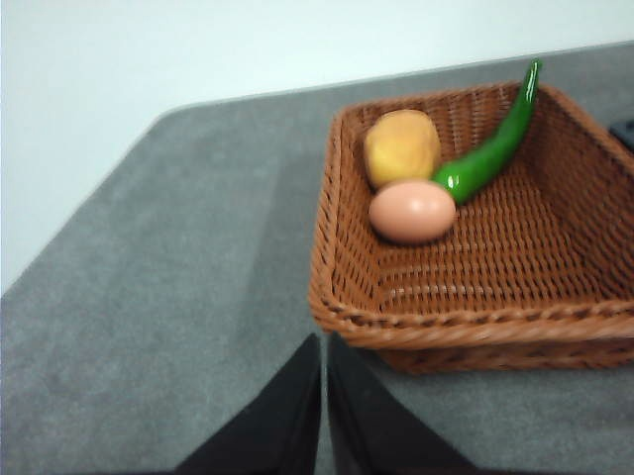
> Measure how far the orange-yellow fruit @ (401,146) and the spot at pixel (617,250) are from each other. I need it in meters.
0.157 meters
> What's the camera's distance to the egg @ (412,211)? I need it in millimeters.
301 millimeters
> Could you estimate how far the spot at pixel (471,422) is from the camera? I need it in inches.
8.7 inches
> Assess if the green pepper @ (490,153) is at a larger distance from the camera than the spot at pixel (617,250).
yes
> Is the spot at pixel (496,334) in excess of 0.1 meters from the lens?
yes
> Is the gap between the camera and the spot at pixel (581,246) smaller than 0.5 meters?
yes
